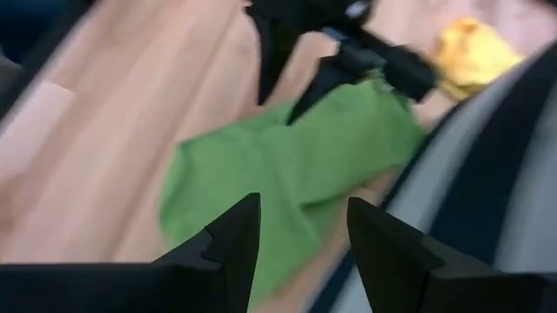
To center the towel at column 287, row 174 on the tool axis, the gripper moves 0.1 cm left and 7.3 cm down.
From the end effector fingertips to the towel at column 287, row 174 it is 20.9 cm.
